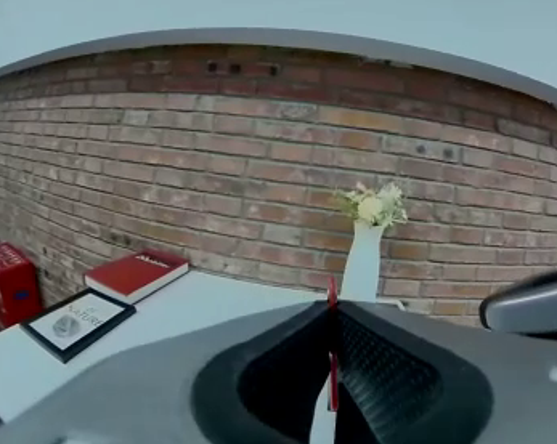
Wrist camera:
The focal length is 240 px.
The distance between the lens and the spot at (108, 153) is 0.778 metres.
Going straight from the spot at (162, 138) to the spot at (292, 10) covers 0.533 metres.
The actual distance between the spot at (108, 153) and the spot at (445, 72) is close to 1.133 metres.
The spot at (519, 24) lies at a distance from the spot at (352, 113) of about 0.557 metres.
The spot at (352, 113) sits 0.595 metres from the camera.
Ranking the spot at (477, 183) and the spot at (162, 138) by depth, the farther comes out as the spot at (162, 138).
